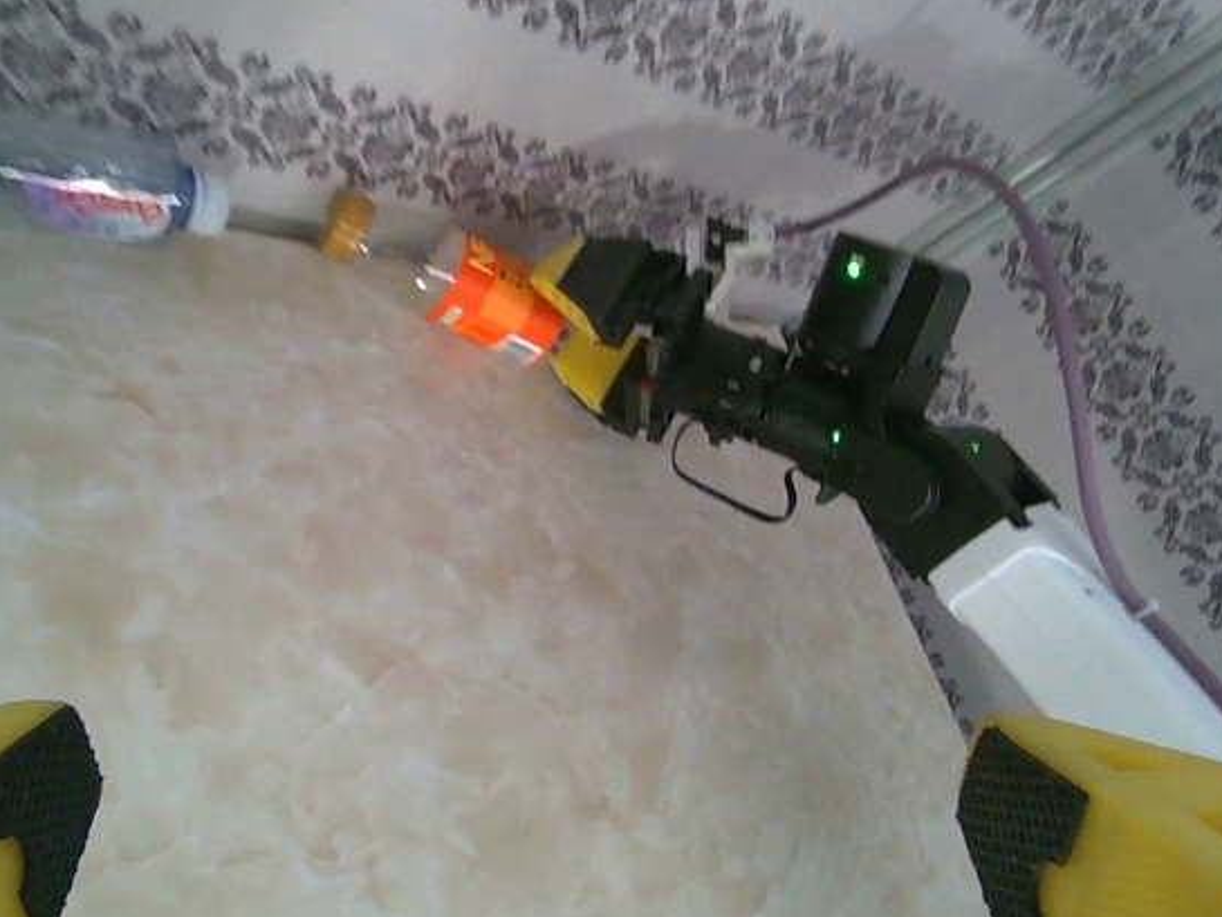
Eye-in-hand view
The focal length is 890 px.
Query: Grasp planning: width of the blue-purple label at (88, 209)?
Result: 2.5 centimeters
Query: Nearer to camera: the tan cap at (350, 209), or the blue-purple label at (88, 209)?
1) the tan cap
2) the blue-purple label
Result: 2
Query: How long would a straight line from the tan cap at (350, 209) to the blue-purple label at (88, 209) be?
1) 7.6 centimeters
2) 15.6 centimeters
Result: 2
